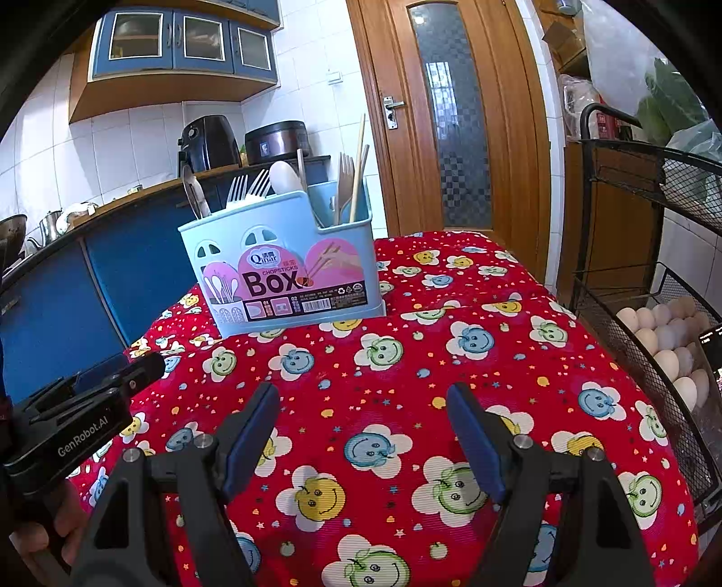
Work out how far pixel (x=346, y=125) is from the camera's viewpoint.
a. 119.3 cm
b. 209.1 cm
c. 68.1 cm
a.
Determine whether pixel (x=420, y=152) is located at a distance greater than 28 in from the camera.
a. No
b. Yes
b.
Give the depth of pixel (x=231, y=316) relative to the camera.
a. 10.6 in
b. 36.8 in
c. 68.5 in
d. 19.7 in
a.
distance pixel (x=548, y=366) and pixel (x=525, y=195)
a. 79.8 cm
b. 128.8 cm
b.
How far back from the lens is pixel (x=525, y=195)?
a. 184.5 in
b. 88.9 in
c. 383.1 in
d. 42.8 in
d.
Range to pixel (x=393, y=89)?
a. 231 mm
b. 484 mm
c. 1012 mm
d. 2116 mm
c.
